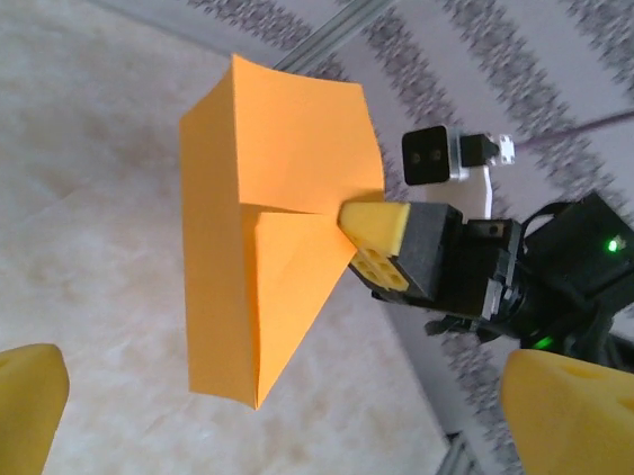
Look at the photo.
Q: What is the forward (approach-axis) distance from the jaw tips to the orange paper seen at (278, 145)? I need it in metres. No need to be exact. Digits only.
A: 0.17
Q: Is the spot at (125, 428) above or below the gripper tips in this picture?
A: below
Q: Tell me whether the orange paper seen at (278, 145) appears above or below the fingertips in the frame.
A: above
